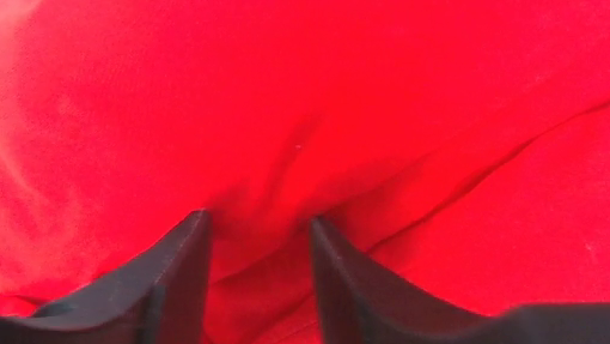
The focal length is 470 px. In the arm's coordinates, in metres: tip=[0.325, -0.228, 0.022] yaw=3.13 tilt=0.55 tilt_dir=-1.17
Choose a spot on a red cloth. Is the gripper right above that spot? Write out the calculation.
Red cloth: pixel (409, 58)
Where the gripper would land: (256, 224)
Offset right in the picture ~ 0.041 m
Offset up in the picture ~ 0.053 m
Picture right, in the arm's axes = (cos(yaw), sin(yaw)) = (cos(3.13), sin(3.13)) = (-1.000, 0.012)
Picture up, in the arm's axes = (-sin(yaw), cos(yaw)) = (-0.012, -1.000)
Move = offset right * picture right + offset up * picture up = 0.041 * (-1.000, 0.012) + 0.053 * (-0.012, -1.000) = (-0.042, -0.053) m
New position = tip + move = (0.325, -0.228) + (-0.042, -0.053) = (0.283, -0.281) m
Length of the move = sqrt((-0.042)**2 + (-0.053)**2) = 0.068 m
Lined up (within 0.02 m)? 0.068 >= 0.02, so no
